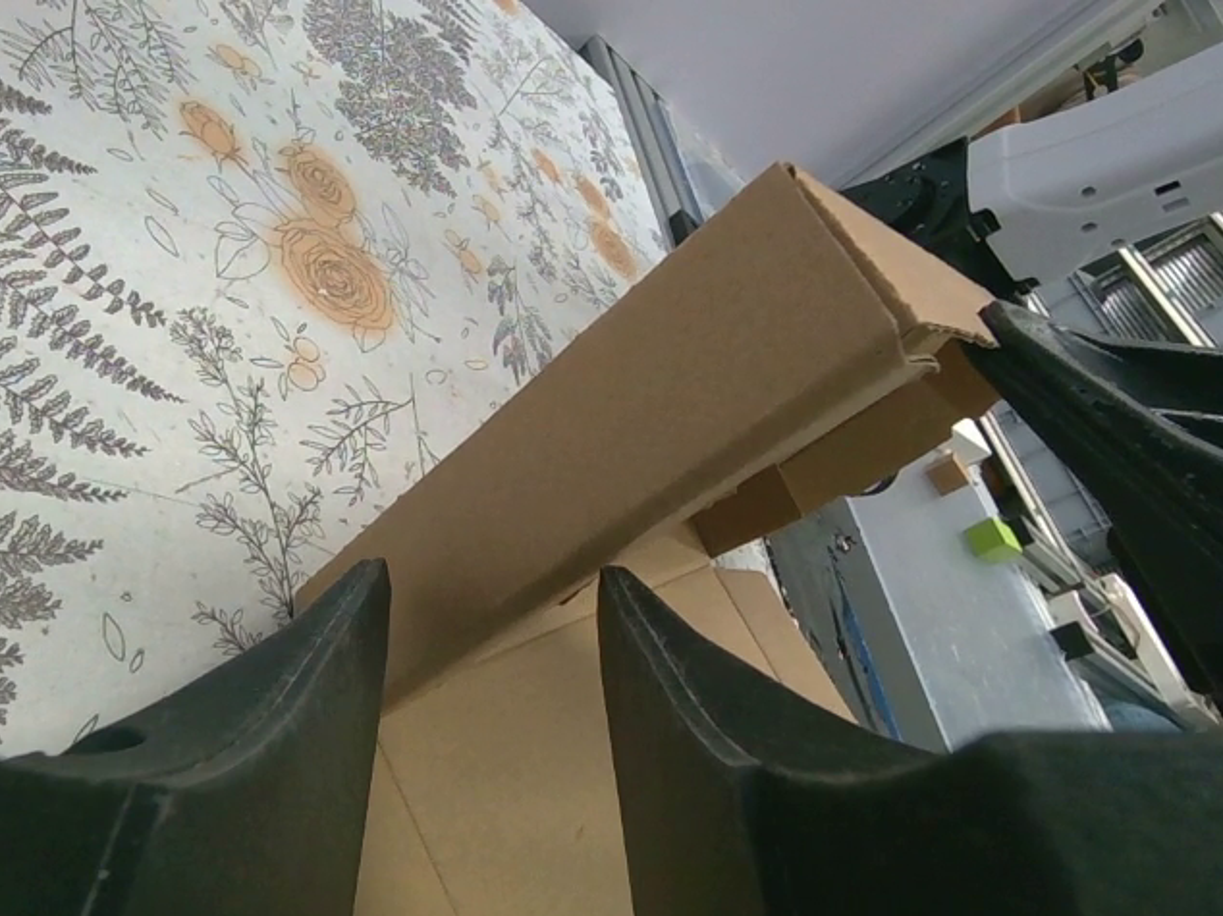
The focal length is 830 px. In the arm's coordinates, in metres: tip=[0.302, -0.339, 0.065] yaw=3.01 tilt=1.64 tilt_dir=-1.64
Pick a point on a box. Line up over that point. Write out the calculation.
Box: at (490, 837)
Going straight down, the gripper lands at: (497, 576)
Gap right in the picture ≈ 0.048 m
Gap up in the picture ≈ -0.017 m
Picture right, in the arm's axes = (cos(yaw), sin(yaw)) = (cos(3.01), sin(3.01)) = (-0.991, 0.131)
Picture up, in the arm's axes = (-sin(yaw), cos(yaw)) = (-0.131, -0.991)
Move = gap right × picture right + gap up × picture up = 0.048 × (-0.991, 0.131) + (-0.017) × (-0.131, -0.991) = (-0.045, 0.023) m
New position = tip + move = (0.302, -0.339) + (-0.045, 0.023) = (0.257, -0.316) m
Distance to move = √((-0.045)² + 0.023²) = 0.051 m
Lined up to begin with (within 0.02 m)? 0.051 ≥ 0.02, so no
